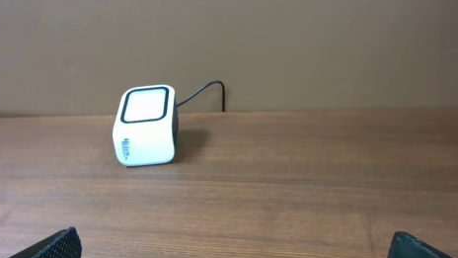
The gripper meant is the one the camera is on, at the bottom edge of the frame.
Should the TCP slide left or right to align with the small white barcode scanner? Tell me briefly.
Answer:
Easy: left.
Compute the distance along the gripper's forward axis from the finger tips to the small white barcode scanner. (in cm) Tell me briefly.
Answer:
35.9 cm forward.
